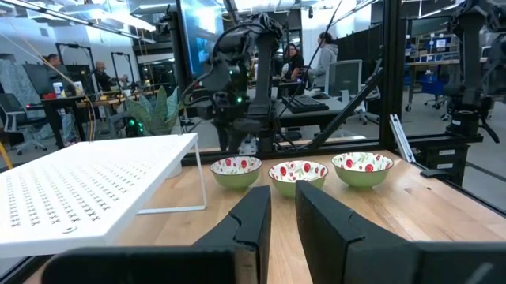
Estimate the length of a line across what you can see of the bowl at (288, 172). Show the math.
Actual span ≈ 11.8 cm
Opposite edges: (273, 184), (327, 167)
Apparent span = sqrt((327 - 273)^2 + (184 - 167)^2) = 57 px
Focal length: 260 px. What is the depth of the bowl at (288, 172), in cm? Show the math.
Distance = focal length * actual span / apparent span = 260 * 11.8 / 57 = 53.8 cm
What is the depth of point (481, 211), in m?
0.416
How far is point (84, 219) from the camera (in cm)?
19.9
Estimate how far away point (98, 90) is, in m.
3.816
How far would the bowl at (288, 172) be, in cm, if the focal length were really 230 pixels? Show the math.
Distance = focal length * actual span / apparent span = 230 * 11.8 / 57 = 47.6 cm
